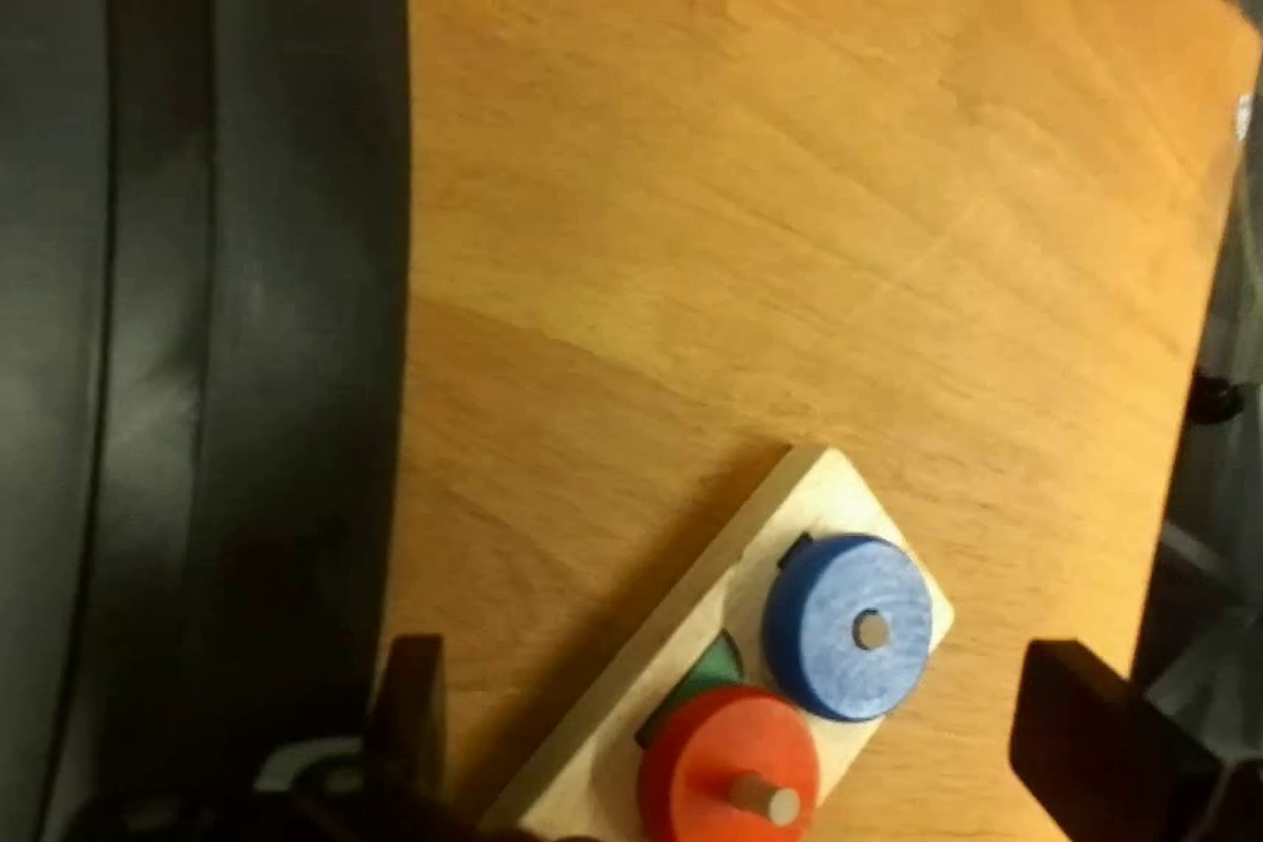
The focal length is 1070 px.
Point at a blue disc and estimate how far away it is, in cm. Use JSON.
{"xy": [822, 627], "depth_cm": 20.4}
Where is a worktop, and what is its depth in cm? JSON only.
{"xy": [764, 220], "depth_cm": 22.0}
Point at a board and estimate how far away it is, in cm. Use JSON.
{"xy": [830, 498], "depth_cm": 21.6}
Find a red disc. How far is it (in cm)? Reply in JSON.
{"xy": [714, 784], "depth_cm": 19.5}
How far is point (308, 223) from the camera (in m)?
0.135
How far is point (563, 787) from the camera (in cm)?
19.5
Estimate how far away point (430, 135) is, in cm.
18.7
